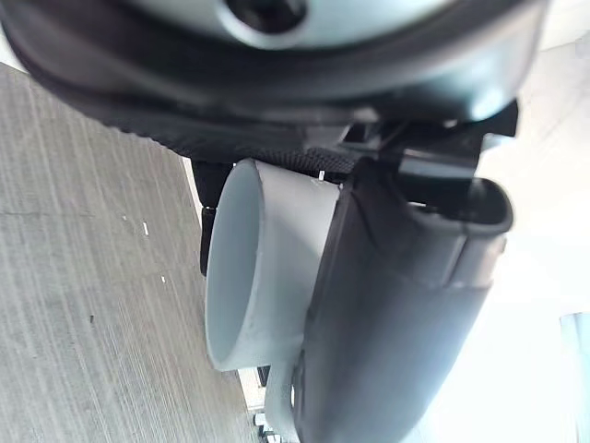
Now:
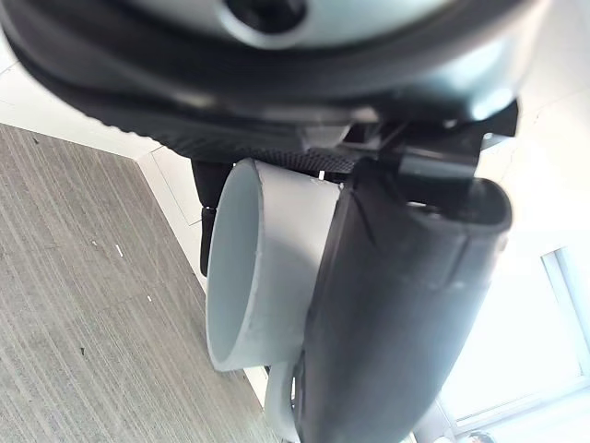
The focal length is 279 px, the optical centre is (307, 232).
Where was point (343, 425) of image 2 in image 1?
moved
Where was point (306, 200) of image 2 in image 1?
moved
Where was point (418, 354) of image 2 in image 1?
moved
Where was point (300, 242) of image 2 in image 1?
moved
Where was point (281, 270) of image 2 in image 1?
moved
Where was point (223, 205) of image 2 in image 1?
moved
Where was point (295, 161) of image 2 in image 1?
on the gripper
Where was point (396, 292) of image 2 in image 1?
on the gripper
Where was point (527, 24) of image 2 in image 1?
on the gripper
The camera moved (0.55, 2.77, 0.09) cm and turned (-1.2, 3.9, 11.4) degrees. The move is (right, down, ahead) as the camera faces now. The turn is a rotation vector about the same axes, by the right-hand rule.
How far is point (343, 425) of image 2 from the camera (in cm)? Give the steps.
In image 1: it moved, so can't triangulate
Estimated depth ≈ 7.1 cm
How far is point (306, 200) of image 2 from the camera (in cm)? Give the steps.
In image 1: it moved, so can't triangulate
Estimated depth ≈ 10.1 cm
